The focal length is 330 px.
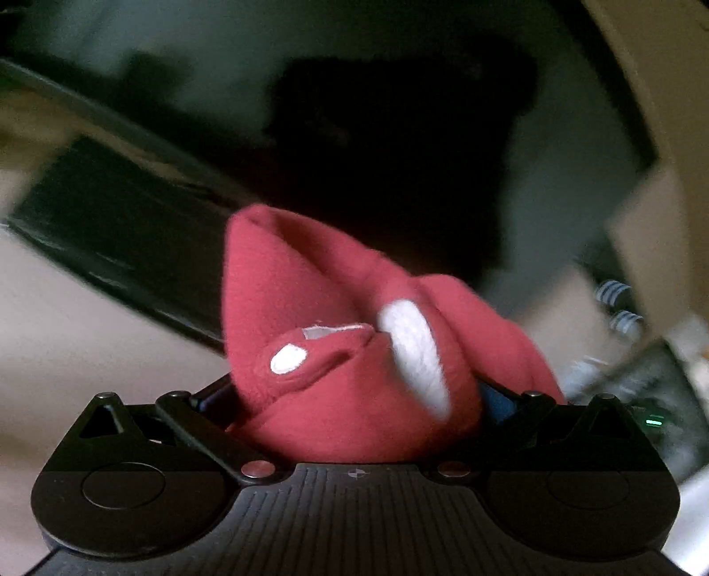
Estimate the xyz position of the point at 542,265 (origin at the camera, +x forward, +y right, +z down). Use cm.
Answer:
(36.8, 23.3, -3.7)

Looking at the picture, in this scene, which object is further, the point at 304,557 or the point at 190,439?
the point at 190,439

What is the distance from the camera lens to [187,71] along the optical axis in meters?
0.19

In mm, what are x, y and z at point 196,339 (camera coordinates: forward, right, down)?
(248, -127, 36)

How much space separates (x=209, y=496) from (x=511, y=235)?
0.36m

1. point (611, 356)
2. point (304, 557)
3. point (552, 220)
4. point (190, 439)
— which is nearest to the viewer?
point (304, 557)

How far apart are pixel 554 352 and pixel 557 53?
0.65 metres

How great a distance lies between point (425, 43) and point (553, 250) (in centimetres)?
28.0

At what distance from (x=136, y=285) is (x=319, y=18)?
9.69 inches

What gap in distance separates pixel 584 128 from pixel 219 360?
40.9 centimetres

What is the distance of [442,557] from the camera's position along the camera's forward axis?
3.9cm

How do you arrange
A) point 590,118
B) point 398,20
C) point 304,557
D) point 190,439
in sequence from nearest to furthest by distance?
point 304,557 → point 190,439 → point 398,20 → point 590,118

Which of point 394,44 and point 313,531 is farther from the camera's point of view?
point 394,44

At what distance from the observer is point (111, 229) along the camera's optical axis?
8.37 inches

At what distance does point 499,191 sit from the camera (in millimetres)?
293

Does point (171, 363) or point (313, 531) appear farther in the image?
point (171, 363)

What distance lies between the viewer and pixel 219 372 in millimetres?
248

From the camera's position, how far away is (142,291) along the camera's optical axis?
0.23m

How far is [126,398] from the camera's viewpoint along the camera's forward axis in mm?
180

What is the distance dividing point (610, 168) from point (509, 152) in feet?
0.49

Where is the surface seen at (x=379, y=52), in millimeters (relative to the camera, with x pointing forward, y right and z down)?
(202, 19, -181)

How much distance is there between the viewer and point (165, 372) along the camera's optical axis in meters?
0.21

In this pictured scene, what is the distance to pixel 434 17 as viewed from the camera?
0.18 metres
